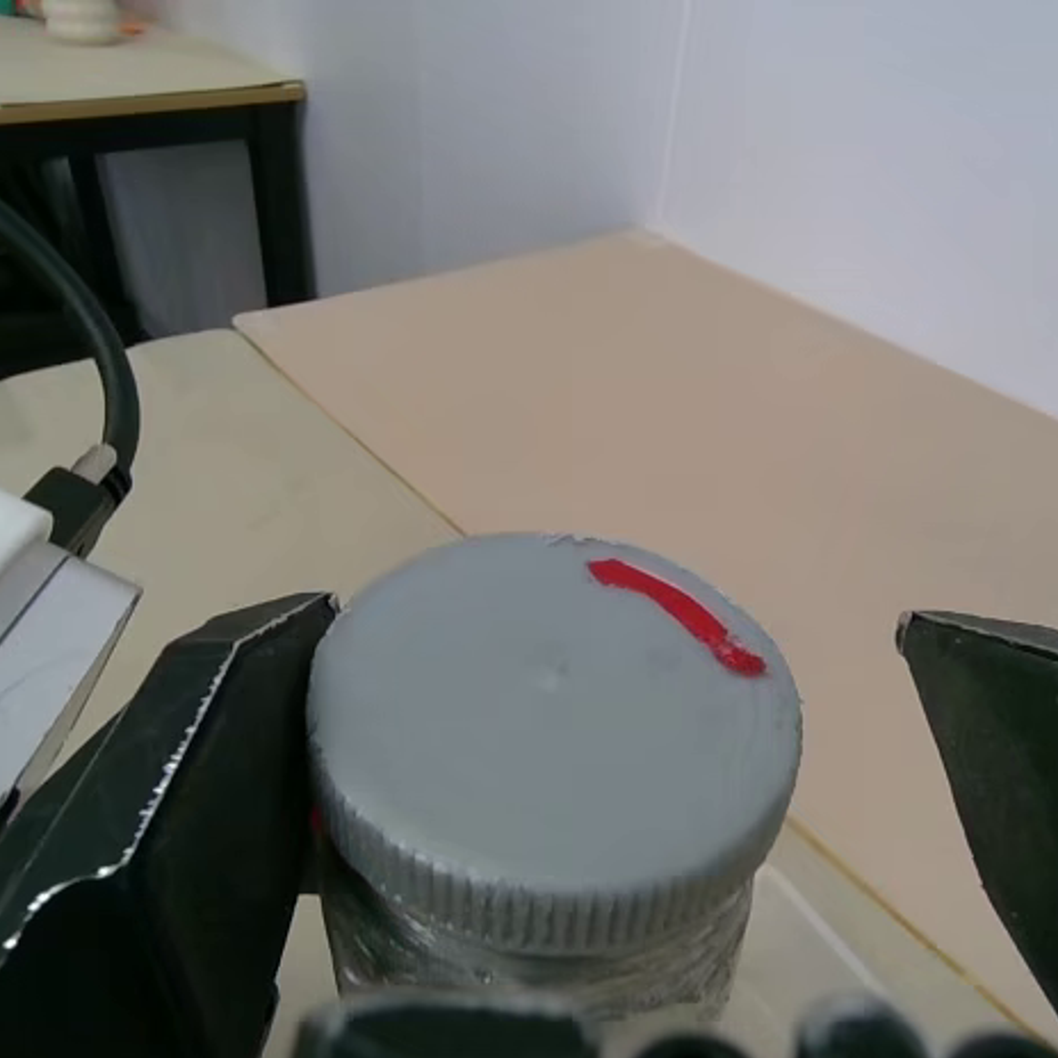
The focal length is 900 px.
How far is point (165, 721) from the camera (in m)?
0.064
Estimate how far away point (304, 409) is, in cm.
52.7
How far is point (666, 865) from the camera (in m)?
0.067
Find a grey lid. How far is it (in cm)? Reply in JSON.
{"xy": [550, 774], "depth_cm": 7.3}
